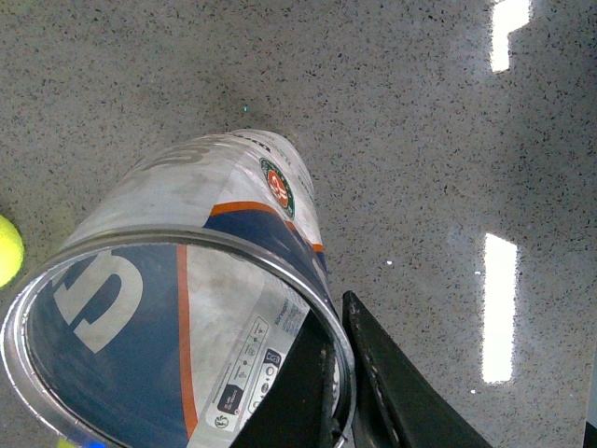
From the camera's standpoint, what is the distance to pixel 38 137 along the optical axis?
0.917 feet

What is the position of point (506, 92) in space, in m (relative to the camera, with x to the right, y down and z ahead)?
(0.146, -0.096, 0.259)

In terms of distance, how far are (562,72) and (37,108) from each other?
0.38 m

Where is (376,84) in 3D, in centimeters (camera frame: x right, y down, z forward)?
(5.5, -10.1, 25.9)

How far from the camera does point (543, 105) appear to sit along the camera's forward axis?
0.855 feet

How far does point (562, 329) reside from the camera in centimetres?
31.5

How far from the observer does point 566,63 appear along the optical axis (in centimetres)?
25.2

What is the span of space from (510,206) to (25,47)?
0.37 metres

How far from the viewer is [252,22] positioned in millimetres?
250

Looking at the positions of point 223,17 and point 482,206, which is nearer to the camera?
point 223,17

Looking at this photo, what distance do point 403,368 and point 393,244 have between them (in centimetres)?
23.1

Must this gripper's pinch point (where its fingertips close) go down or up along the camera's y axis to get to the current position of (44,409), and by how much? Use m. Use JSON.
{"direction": "down", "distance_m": 0.021}

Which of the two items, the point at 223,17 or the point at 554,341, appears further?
the point at 554,341

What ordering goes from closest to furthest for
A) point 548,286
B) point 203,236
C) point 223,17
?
1. point 203,236
2. point 223,17
3. point 548,286

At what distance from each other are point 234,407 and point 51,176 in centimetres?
26.3

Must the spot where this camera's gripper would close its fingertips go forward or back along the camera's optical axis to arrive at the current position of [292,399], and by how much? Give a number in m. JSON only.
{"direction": "back", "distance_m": 0.038}

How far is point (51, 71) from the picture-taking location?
264 mm

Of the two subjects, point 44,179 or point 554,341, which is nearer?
point 44,179

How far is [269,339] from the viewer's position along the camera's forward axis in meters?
0.13

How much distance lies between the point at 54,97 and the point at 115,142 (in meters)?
0.05

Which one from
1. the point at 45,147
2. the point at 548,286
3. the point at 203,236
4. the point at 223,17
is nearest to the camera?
the point at 203,236

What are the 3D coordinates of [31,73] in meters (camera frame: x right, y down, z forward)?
(-0.192, -0.112, 0.265)

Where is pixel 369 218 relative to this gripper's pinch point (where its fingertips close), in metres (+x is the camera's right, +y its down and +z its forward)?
(0.047, -0.030, 0.187)

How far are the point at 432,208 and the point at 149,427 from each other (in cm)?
24.3

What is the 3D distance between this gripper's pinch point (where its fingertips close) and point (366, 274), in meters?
0.21

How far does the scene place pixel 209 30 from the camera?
0.827ft

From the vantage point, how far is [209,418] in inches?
4.44
